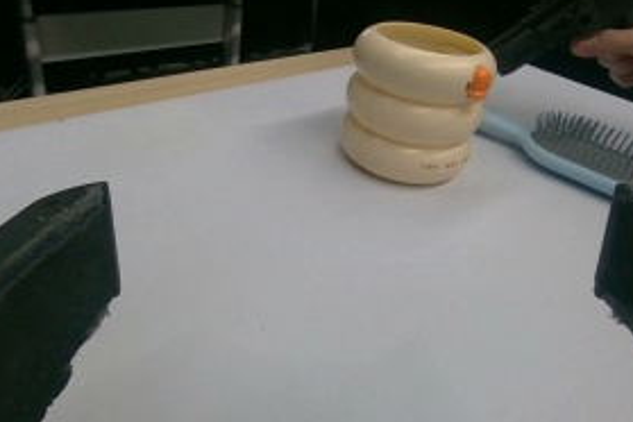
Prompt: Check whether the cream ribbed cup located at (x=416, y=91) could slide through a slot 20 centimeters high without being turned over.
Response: yes

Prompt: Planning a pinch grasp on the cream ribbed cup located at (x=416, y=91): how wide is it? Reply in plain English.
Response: About 9.5 centimeters, judging by the image.

